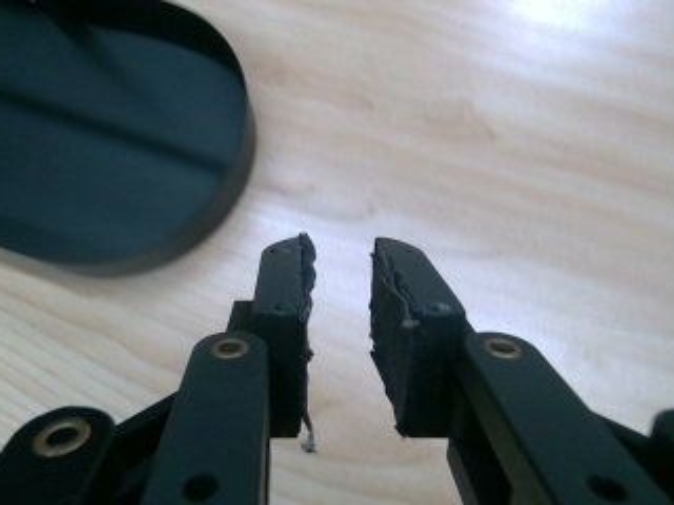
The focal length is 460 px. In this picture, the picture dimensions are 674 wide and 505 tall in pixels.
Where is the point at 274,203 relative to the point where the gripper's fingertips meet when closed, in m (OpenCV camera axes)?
(-0.033, -0.033, 0.127)

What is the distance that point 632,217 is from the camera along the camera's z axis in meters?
0.237

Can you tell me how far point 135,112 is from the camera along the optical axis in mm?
252

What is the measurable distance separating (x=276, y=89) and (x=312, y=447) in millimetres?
190

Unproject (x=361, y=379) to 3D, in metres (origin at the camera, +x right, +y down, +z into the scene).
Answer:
(0.011, 0.060, 0.216)

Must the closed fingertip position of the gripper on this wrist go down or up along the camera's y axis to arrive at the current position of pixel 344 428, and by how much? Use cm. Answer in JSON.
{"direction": "down", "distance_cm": 7.4}

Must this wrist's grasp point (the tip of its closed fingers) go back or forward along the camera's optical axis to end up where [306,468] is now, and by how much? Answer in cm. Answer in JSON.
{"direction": "forward", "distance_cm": 9.3}

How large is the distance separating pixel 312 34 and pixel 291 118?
57 millimetres

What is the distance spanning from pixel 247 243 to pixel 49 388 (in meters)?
0.121

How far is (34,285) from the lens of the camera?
22.8 centimetres

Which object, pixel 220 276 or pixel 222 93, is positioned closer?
pixel 220 276

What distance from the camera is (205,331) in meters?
0.222

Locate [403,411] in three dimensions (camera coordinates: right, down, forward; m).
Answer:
(0.011, 0.027, 0.080)

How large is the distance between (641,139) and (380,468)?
0.696 ft

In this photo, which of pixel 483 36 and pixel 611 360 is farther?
pixel 483 36

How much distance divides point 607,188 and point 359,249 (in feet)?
0.426

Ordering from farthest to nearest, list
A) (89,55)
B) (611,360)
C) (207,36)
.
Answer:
1. (89,55)
2. (207,36)
3. (611,360)

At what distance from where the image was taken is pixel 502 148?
24.8 cm

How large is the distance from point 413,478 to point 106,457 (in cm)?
18.1

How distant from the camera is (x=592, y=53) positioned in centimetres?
26.3

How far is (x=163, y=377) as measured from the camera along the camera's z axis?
216 mm

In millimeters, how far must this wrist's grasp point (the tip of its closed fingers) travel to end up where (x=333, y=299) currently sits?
115

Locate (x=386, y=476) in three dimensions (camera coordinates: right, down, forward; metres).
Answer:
(0.022, 0.100, 0.205)

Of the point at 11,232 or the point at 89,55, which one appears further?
the point at 89,55

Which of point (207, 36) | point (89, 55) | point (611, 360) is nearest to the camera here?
point (611, 360)

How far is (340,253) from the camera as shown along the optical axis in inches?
9.15

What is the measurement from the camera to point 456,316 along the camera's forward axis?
2.95 inches
